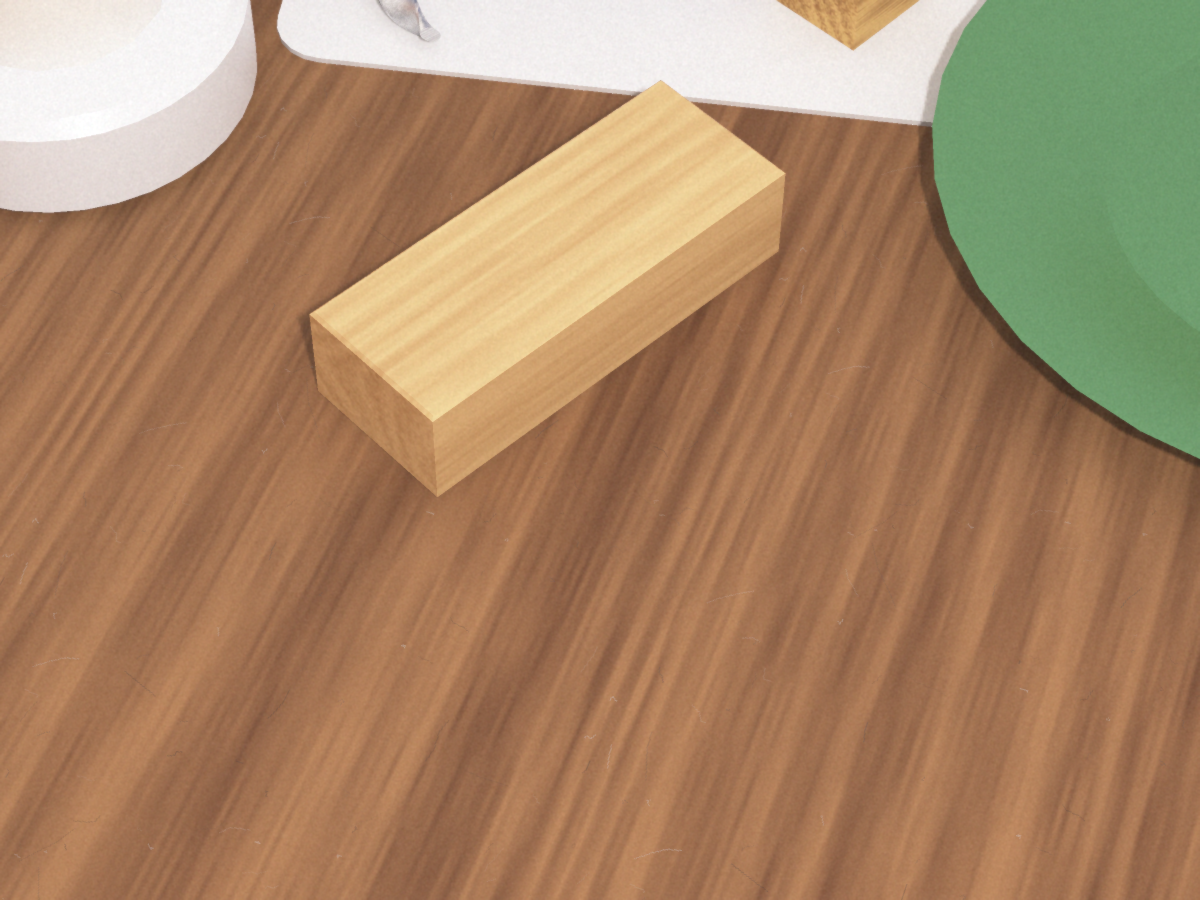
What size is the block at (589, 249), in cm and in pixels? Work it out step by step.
Real size ≈ 12.5 cm
Edges: (352, 420), (741, 140)
Apparent size = √((741 - 352)² + (420 - 140)²) = 479 px
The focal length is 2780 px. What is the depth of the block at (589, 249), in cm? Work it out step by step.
Depth = focal length · real size / apparent size = 2780 · 12.5 / 479 = 72.5 cm
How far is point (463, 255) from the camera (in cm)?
69.9
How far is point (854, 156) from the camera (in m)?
0.766
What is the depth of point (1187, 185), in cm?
75.2
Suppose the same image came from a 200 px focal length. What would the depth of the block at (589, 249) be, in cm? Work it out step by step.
Depth = focal length · real size / apparent size = 200 · 12.5 / 479 = 5.2 cm
